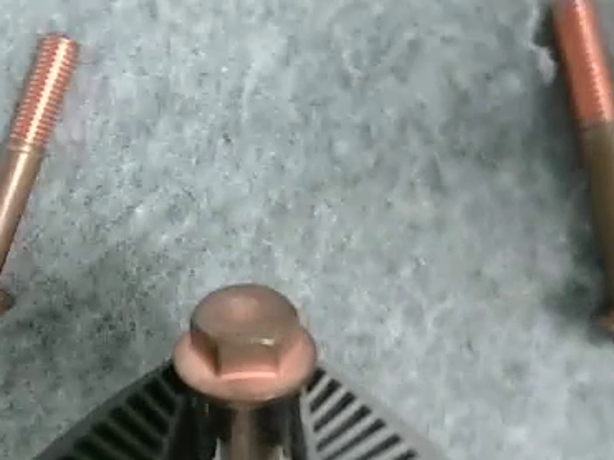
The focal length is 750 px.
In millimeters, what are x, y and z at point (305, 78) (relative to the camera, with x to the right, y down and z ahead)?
(0, -35, 173)

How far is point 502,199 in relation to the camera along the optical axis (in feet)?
0.553

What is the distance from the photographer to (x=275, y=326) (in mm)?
105

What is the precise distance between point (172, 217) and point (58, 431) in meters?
0.061

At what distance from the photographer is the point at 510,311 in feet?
0.553

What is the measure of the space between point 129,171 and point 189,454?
88mm

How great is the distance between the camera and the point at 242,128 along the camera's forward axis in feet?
0.574

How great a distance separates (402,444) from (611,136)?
0.093 m

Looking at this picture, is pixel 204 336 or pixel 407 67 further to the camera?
pixel 407 67

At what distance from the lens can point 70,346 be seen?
0.593ft

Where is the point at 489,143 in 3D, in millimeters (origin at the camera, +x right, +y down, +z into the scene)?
(40, -19, 169)

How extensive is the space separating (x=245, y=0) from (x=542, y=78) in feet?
0.224

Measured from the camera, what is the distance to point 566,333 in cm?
16.7

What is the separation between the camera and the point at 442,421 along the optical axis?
17.1 centimetres

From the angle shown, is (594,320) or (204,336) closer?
(204,336)

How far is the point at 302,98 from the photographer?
0.173 m

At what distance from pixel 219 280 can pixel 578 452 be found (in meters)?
0.088

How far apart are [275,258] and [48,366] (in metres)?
0.064

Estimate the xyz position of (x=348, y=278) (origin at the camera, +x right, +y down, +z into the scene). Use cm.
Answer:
(0.9, 1.1, 17.3)

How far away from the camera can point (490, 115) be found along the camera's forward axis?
0.169 metres
